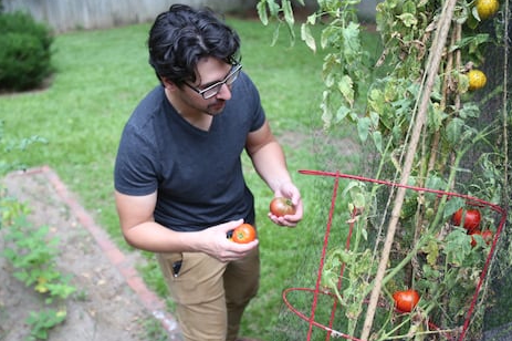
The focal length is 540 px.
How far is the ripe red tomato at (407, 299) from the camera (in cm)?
148.5
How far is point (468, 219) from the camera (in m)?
1.515
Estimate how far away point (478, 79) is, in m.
1.360
